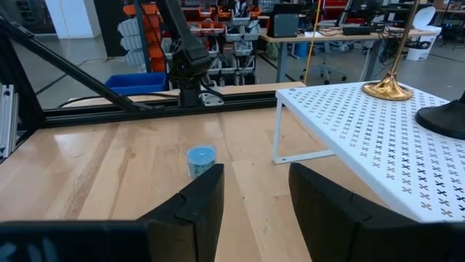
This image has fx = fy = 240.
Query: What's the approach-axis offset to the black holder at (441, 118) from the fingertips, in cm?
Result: Around 14.9 centimetres forward.
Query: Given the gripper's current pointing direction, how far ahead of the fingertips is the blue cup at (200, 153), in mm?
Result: The blue cup at (200, 153) is 260 millimetres ahead.
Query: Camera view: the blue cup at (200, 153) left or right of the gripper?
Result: Left, no doubt.
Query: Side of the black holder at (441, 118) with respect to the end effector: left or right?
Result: Right, judging by the image.
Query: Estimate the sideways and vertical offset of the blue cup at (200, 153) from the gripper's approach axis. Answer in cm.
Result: To center the blue cup at (200, 153) on the tool axis, the gripper moves 6.5 centimetres left and 11.8 centimetres down.
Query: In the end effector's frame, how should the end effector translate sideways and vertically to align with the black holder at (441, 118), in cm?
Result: Move the gripper 21.8 centimetres right and 2.1 centimetres down.
